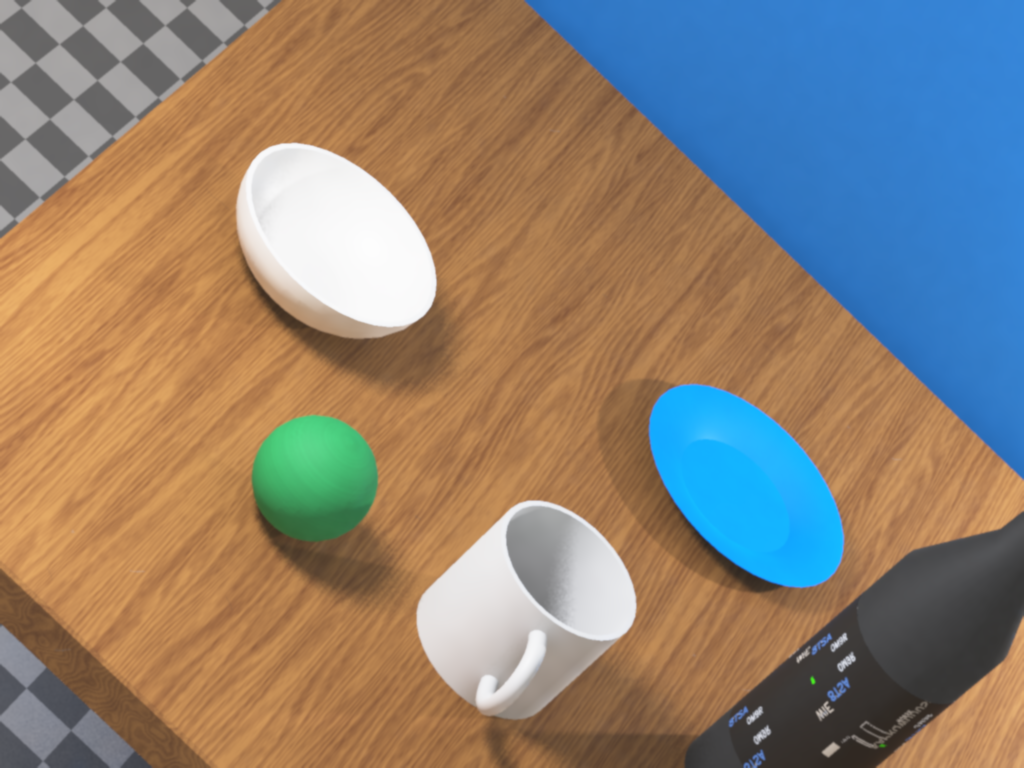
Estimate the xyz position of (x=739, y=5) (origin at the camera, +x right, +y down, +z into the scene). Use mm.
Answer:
(146, -243, 2613)

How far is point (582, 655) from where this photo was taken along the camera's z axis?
2.143 m

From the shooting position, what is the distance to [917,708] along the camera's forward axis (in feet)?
7.075

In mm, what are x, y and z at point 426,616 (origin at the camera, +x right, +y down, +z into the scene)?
(-46, 124, 2172)

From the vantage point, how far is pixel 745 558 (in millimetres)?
2382

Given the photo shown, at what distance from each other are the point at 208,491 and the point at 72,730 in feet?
3.004

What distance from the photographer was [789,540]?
95.90 inches

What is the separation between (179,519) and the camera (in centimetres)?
211.0

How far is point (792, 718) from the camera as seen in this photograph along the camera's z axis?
86.02 inches

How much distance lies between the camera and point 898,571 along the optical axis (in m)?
2.148

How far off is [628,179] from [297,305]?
40.5 centimetres

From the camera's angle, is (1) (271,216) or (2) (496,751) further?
(1) (271,216)

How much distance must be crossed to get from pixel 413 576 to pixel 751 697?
0.197 m

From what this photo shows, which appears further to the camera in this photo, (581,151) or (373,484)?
(581,151)

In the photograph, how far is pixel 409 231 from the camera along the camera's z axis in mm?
2327

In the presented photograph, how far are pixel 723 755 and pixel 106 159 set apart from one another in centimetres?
47.5

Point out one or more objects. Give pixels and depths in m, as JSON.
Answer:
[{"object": "ball", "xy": [314, 478], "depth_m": 2.111}, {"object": "mug", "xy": [526, 610], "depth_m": 2.123}]

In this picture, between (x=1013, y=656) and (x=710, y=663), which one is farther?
(x=1013, y=656)
